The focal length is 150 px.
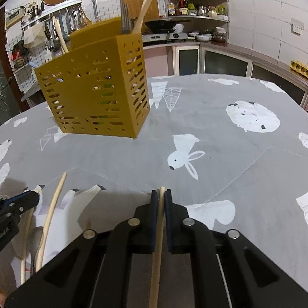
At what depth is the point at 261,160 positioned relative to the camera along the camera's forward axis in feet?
0.47

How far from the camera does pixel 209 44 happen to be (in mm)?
961

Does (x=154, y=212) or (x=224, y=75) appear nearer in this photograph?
(x=154, y=212)

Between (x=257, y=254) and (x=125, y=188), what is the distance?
127 mm

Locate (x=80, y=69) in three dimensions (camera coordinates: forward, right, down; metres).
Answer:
(0.131, -0.086, -0.097)

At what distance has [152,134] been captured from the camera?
0.629 ft

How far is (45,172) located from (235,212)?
24.2cm

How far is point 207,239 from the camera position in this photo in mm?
59

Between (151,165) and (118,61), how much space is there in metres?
0.12

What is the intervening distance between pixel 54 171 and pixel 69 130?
8.2cm

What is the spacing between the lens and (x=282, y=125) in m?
0.18

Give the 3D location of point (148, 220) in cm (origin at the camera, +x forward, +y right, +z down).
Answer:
(8.1, -0.3, 4.0)

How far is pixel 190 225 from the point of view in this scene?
71 mm

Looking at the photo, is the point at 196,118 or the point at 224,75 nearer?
the point at 196,118

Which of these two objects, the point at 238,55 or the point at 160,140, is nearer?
the point at 160,140

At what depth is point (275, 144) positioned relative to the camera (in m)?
0.16

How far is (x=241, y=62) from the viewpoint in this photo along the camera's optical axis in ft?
2.72

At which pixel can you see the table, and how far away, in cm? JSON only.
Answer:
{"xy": [112, 158], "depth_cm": 17.2}
